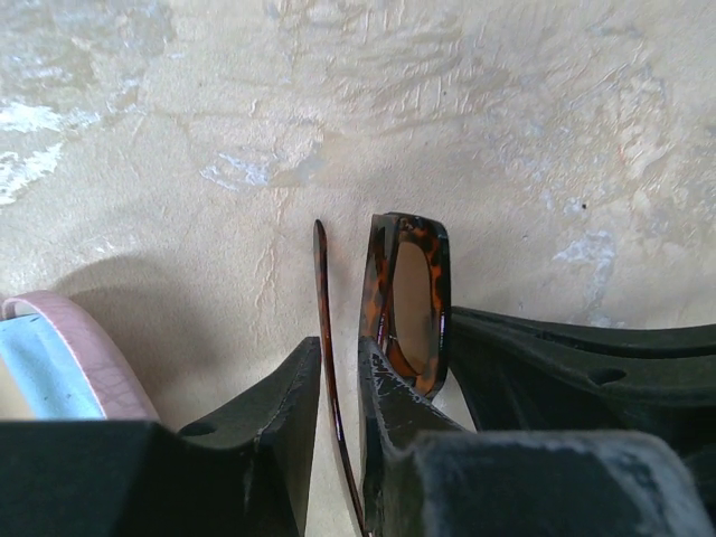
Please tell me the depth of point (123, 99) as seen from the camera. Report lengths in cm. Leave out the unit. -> 15.1
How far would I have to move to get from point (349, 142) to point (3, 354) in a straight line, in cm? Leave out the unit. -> 14.1
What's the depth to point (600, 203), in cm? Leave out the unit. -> 19.9
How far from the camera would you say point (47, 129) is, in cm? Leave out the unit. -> 14.8
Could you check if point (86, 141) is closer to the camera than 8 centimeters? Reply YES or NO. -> NO
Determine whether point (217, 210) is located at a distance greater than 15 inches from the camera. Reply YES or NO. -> NO
